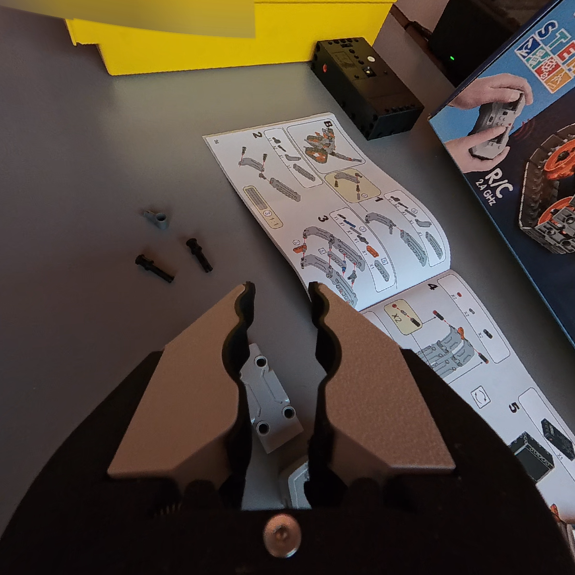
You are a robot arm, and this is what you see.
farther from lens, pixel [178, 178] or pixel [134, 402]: pixel [178, 178]
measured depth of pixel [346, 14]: 318 mm
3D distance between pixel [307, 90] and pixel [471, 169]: 170 mm
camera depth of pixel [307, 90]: 323 mm
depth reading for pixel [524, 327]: 238 mm
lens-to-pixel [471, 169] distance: 261 mm
